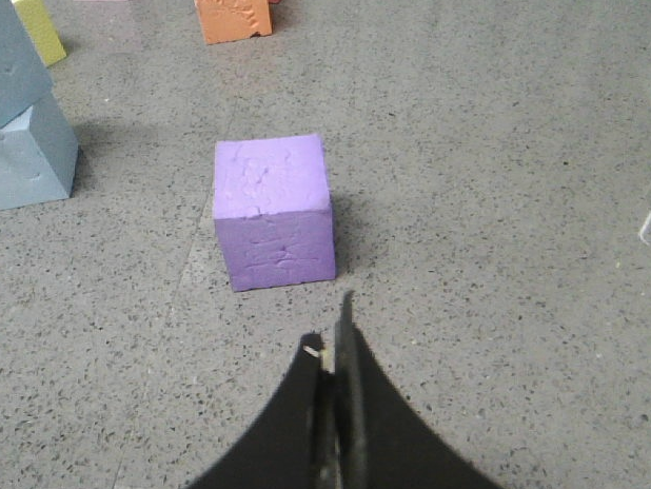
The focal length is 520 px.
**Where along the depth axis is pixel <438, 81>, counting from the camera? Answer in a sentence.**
The camera is separated from pixel <438, 81> by 16.5 in.

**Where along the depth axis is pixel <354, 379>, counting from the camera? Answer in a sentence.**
The camera is separated from pixel <354, 379> by 3.6 in.

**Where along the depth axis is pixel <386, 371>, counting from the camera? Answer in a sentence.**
The camera is separated from pixel <386, 371> by 10.1 in.

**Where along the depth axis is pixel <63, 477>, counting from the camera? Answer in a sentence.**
The camera is separated from pixel <63, 477> by 9.1 in.

